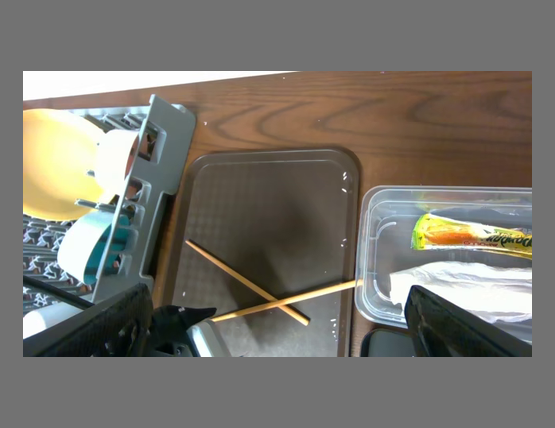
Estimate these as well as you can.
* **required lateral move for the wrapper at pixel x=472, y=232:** right
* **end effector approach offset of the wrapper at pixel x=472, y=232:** 18.0 centimeters
